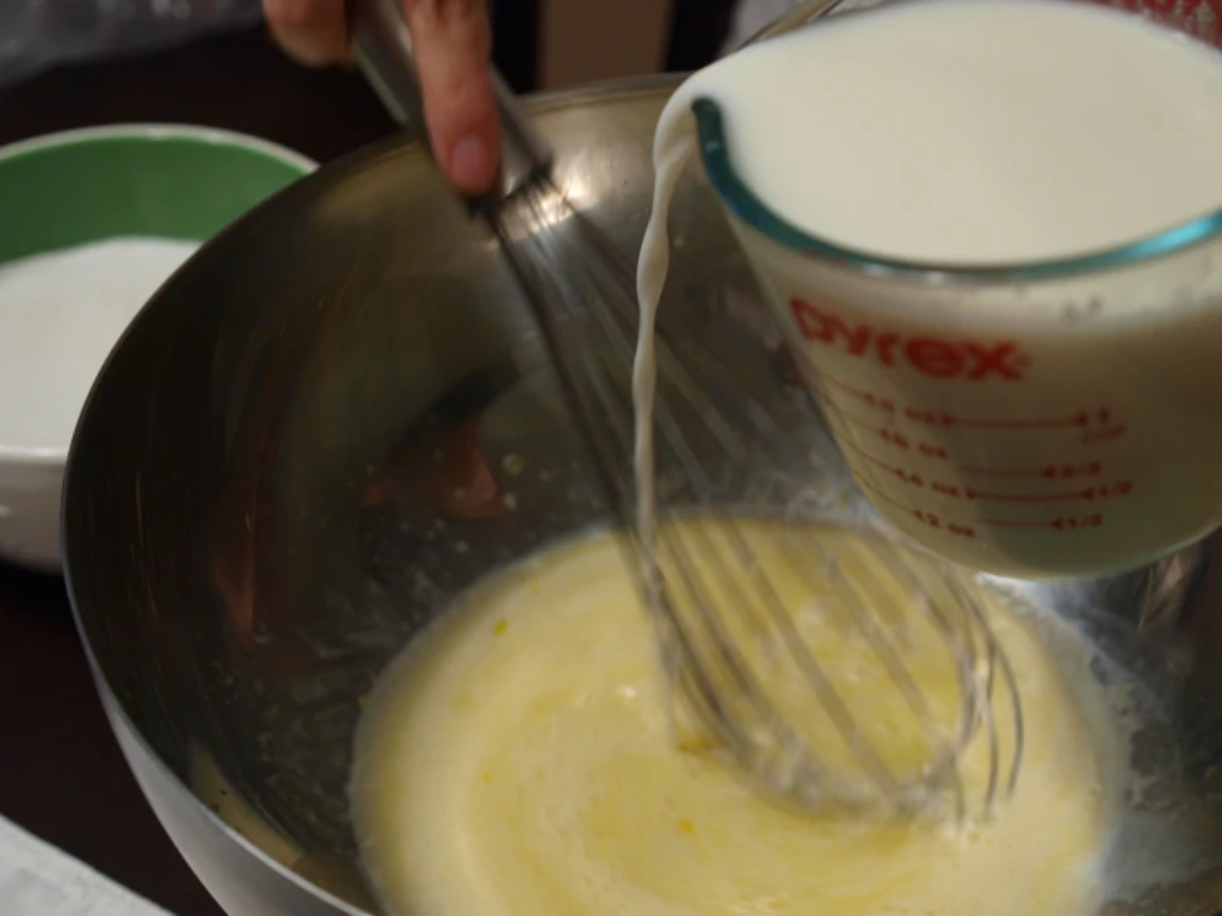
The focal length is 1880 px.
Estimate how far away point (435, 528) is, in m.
0.372
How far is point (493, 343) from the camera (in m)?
0.368
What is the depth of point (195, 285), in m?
0.330
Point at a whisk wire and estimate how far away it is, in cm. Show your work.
Pixel: (721, 554)
Edge pixels: (498, 207), (959, 812)
Apparent size = √((959 - 498)² + (812 - 207)²) = 761 px
Physical size ≈ 15.0 cm
Depth = focal length × physical size / apparent size = 1880 × 15.0 / 761 = 37.1 cm
